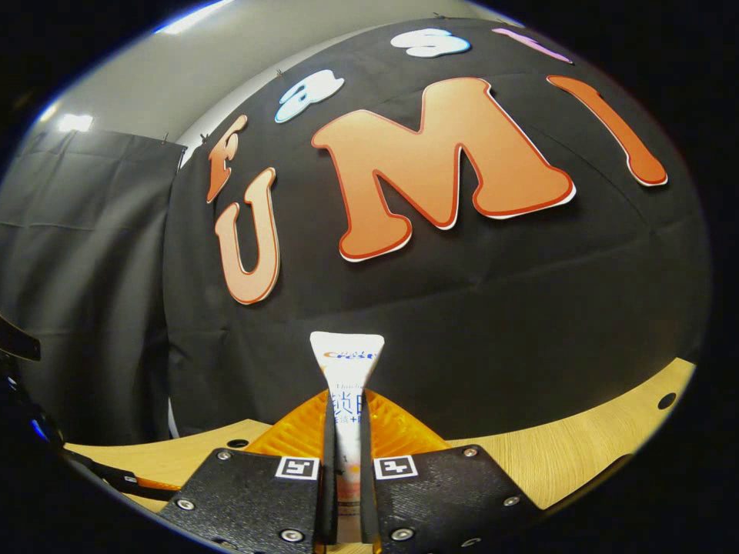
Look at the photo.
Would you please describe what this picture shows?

A fisheye view shows a gripper holding a white tube above a wooden surface, with large colourful letters on a black cloth backdrop behind it.

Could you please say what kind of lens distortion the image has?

Strong fisheye distortion with dark corners.

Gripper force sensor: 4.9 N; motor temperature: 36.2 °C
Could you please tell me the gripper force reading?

4.9 N

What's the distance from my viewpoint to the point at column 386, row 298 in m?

0.346 m

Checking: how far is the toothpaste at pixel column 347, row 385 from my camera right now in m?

0.132 m

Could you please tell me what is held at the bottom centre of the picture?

It is a white tube with blue and orange printing, which looks like a toothpaste tube.

